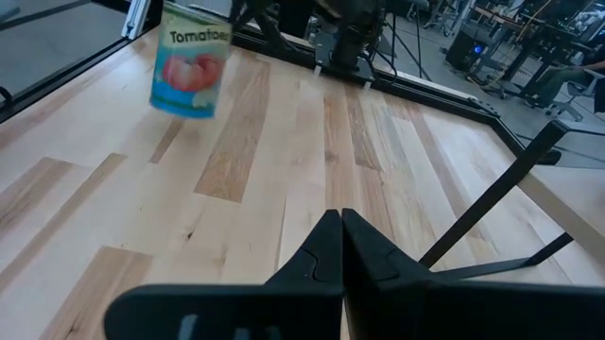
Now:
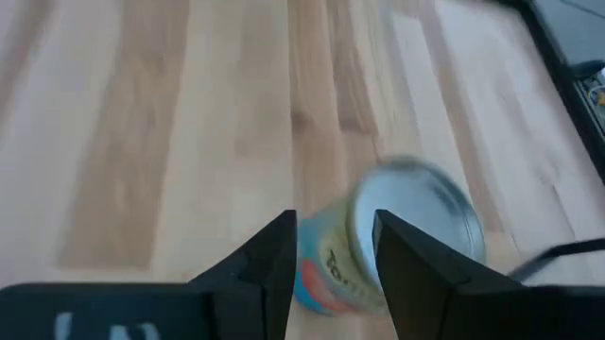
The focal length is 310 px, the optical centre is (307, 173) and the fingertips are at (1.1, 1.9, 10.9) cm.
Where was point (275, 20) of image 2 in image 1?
[316, 110]
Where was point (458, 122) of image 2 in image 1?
[442, 174]
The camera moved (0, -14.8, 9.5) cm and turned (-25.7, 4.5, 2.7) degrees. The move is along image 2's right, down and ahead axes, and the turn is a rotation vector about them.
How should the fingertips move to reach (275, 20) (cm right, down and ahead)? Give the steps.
In image 1: (316, 110)
Lens distortion: small
Without the rotation = (316, 110) rotated by (25.7, -4.5, -2.7) degrees = (283, -62)
Shift in y = -62 - 20 = -82 px
Pixels from centre = -62 - 173 = -235 px
Depth = (focal length · move down - pixels from centre · move ahead) / shift = (310 · (-14.8) - (-235) · 9.5) / (-82) = (-4588 - (-2232.5)) / (-82) = -2355.5 / (-82) = 28.7 cm
Right of the camera ≈ -3.0 cm
Down from the camera ≈ -14.3 cm
From the fingertips = (right, down, depth) - fingertips = (-3.0, -14.3, 28.7) - (1.1, 1.9, 10.9) = (-4.1, -16.2, 17.8) cm
Would the fingertips close on that exact spot? no
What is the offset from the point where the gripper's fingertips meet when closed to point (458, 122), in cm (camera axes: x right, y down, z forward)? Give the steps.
In image 1: (442, 174)
Lens distortion: small
Without the rotation = (442, 174) rotated by (25.7, -4.5, -2.7) degrees = (423, 21)
Shift in y = 21 - 122 = -101 px
Pixels from centre = 21 - 173 = -152 px
Depth = (focal length · move down - pixels from centre · move ahead) / shift = (310 · (-14.8) - (-152) · 9.5) / (-101) = (-4588 - (-1444)) / (-101) = -3144 / (-101) = 31.1 cm
Right of the camera ≈ 15.4 cm
Down from the camera ≈ -5.2 cm
From the fingertips = (right, down, depth) - fingertips = (15.4, -5.2, 31.1) - (1.1, 1.9, 10.9) = (14.3, -7.1, 20.2) cm
Would the fingertips close on that exact spot? no
